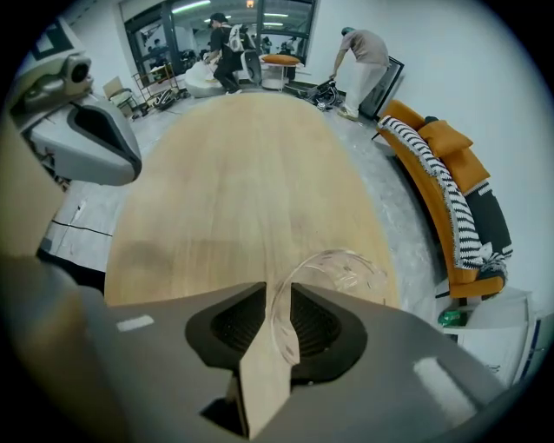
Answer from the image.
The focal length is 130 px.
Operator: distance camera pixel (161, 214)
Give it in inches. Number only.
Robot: 6.6
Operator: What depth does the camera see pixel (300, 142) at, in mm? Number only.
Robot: 254
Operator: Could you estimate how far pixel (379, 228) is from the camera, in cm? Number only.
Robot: 18.1
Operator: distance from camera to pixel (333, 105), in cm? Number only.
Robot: 135.5
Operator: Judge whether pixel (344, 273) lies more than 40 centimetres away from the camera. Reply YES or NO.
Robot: NO
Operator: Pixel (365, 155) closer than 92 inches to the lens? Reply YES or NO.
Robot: YES
